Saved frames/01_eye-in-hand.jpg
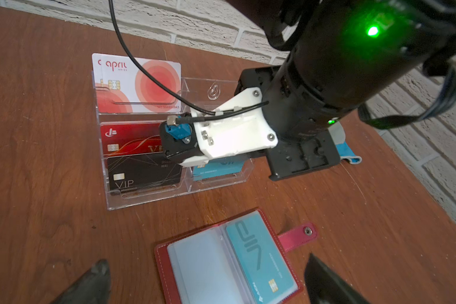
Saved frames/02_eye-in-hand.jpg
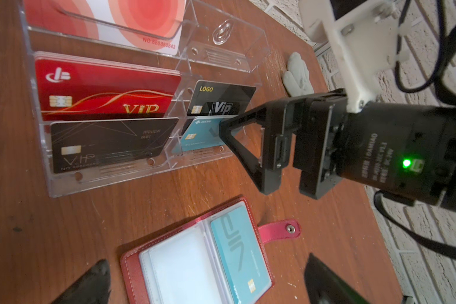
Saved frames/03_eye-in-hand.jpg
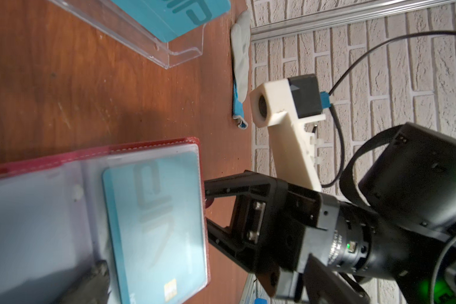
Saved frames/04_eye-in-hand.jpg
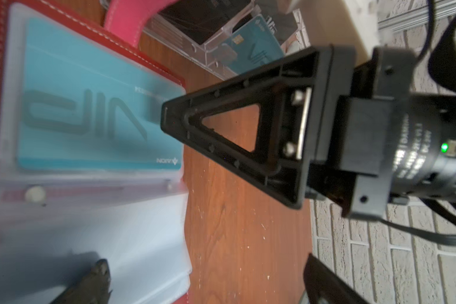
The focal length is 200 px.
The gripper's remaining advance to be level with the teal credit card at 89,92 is 4cm.
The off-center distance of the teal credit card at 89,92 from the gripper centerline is 6cm left.
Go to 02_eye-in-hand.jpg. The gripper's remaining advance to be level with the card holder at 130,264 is 4cm.
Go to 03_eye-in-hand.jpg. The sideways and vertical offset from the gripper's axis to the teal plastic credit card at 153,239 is 3cm left and 1cm up.
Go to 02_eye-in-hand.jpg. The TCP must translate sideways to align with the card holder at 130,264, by 6cm left.
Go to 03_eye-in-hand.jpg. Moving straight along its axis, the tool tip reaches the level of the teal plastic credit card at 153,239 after 1cm.
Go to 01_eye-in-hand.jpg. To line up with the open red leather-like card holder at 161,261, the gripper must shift left.
